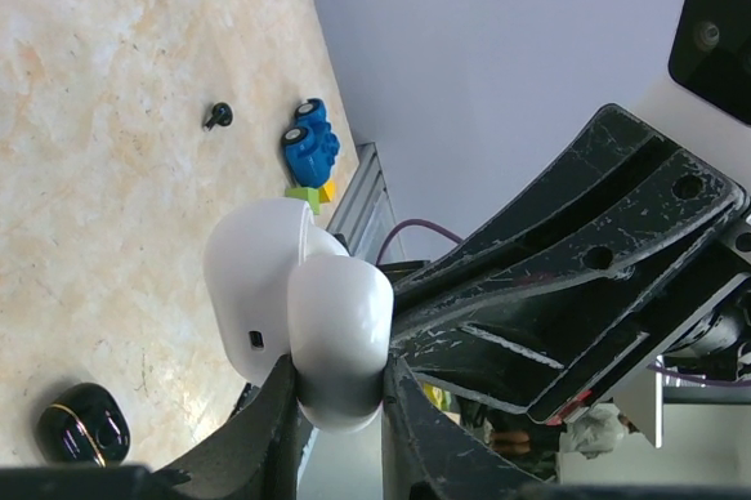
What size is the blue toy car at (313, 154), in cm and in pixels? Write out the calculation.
Real size ≈ 8.4 cm
Edge pixels: (296, 109), (324, 182)
Size in the image = √((324 - 296)² + (182 - 109)²) = 78 px
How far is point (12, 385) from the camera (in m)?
0.27
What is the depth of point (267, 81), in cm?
53.0
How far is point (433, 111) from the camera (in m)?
0.75
